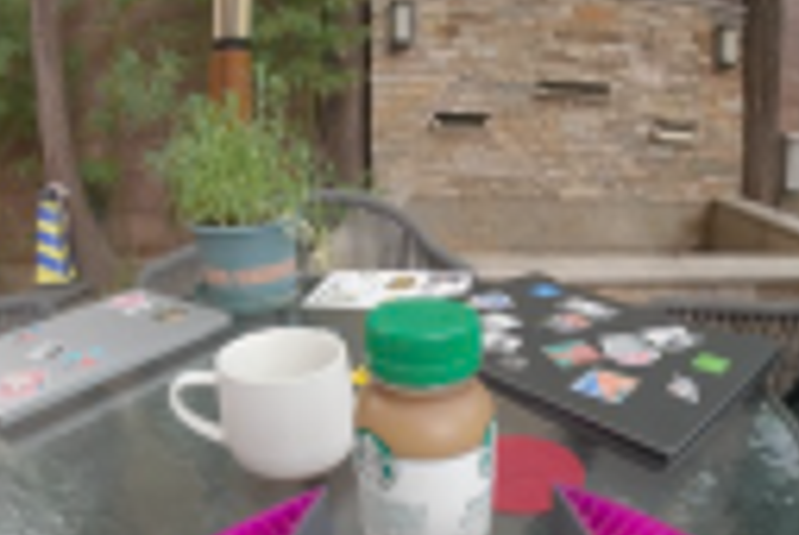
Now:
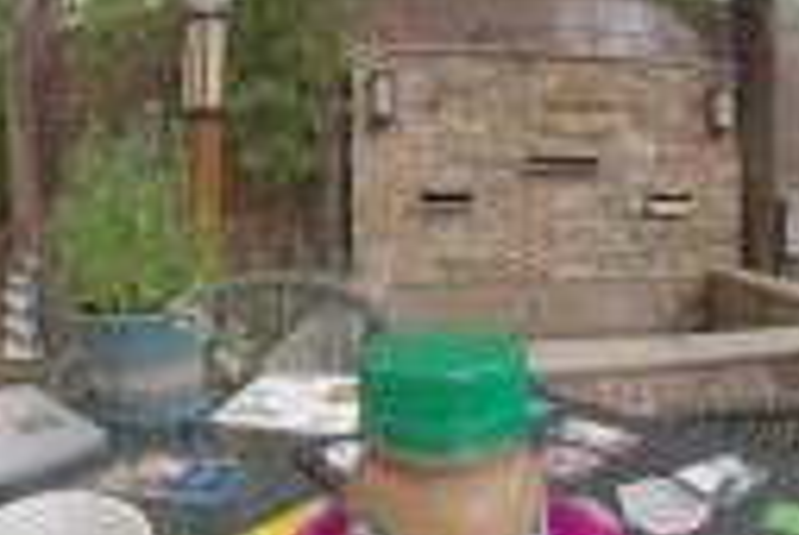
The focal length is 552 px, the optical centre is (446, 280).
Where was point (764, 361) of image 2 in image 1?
[752, 285]
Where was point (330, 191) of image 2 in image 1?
[350, 112]
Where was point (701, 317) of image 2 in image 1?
[698, 240]
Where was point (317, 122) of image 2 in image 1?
[340, 48]
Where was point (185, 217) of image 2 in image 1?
[281, 148]
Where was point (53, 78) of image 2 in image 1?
[76, 13]
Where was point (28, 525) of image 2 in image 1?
[242, 354]
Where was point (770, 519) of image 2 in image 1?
[699, 361]
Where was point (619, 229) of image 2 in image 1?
[626, 154]
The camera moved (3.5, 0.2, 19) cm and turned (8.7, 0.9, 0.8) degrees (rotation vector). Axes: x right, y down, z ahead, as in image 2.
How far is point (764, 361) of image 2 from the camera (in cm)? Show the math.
Same point in image 1: (752, 285)
Lens distortion: too large to triangulate
Depth ≈ 158.3 cm
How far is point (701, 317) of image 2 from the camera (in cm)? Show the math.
Same point in image 1: (698, 240)
Lens distortion: too large to triangulate
Depth ≈ 329.6 cm
